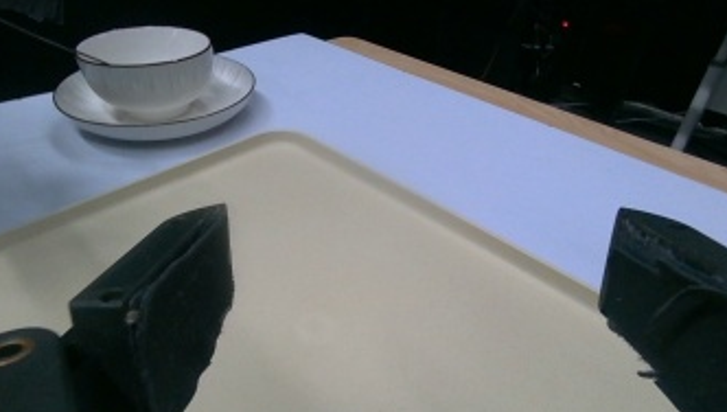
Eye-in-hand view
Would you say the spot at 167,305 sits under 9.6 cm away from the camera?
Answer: Yes.
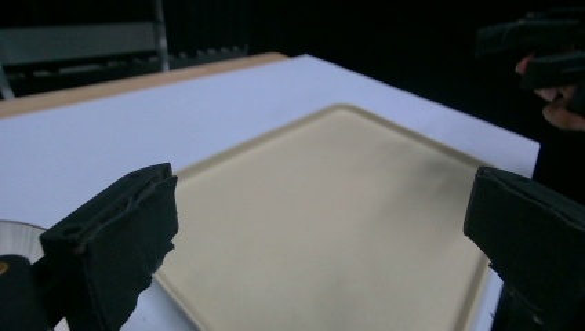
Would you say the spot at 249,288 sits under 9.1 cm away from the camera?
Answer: No.
